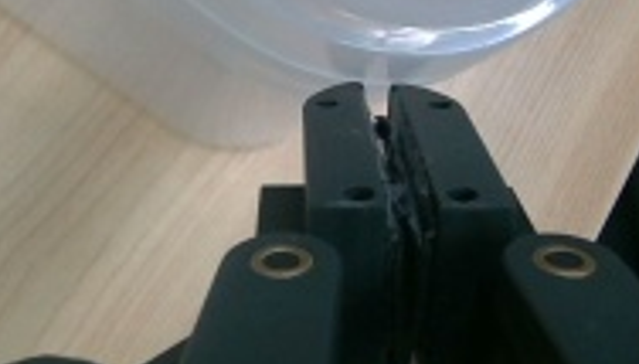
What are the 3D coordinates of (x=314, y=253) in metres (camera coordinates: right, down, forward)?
(-0.001, 0.008, 0.079)

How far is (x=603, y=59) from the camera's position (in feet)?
0.810

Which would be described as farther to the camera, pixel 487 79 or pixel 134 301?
pixel 487 79

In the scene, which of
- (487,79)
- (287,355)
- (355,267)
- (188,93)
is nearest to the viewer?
(287,355)

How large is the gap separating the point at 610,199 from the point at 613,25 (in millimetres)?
60

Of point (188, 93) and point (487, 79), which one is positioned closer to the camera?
point (188, 93)

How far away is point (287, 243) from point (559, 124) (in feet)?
0.591

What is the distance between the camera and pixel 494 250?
8.5cm

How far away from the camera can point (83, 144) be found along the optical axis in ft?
0.640

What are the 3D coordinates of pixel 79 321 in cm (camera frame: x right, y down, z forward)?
(-6.2, 3.6, 19.1)

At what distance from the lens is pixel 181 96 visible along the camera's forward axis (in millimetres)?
189

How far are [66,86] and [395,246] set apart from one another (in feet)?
0.439

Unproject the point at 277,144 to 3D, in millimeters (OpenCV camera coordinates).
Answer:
(-12, -11, 211)

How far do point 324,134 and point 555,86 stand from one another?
160 millimetres

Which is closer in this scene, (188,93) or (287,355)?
(287,355)

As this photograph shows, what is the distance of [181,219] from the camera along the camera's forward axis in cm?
20.1

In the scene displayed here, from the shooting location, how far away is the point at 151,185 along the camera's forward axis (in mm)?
199

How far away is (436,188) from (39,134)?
137mm

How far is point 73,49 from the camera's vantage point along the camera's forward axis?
193 millimetres

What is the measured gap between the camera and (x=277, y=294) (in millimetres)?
73

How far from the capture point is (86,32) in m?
0.183

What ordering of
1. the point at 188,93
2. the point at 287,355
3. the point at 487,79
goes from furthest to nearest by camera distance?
the point at 487,79 > the point at 188,93 > the point at 287,355

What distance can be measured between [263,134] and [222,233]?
2.9 cm
